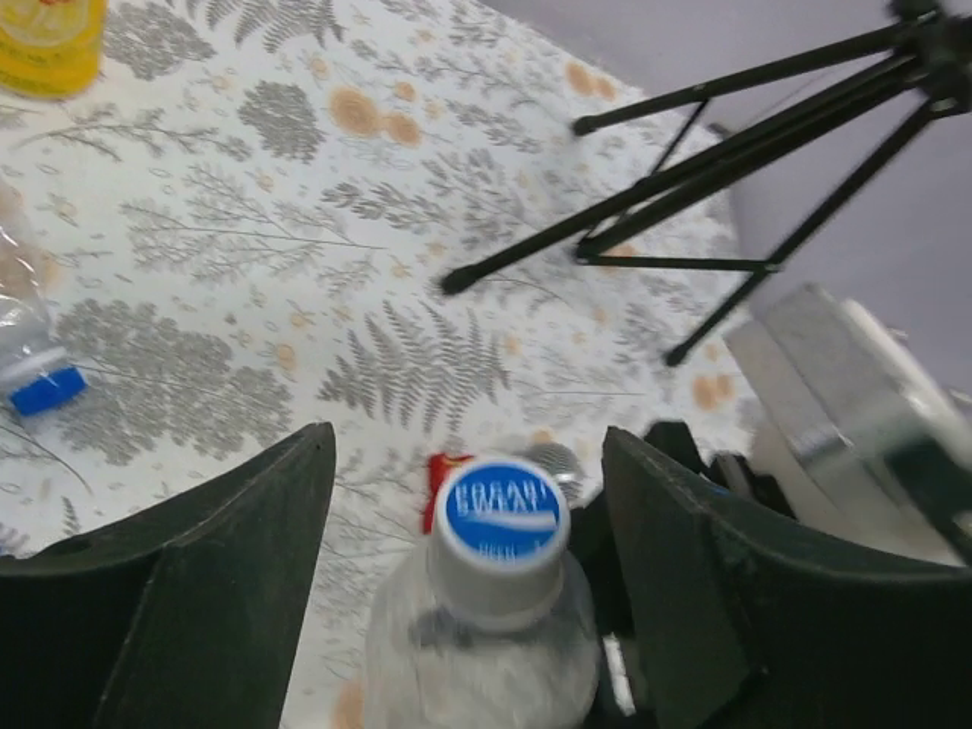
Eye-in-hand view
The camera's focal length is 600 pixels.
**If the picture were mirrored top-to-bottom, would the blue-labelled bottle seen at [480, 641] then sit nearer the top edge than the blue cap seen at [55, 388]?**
Yes

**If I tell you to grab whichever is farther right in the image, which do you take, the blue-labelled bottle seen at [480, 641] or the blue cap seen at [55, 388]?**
The blue-labelled bottle

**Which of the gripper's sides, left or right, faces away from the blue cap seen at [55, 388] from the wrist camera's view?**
Right

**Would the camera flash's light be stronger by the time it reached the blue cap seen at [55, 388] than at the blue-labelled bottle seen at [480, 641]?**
No

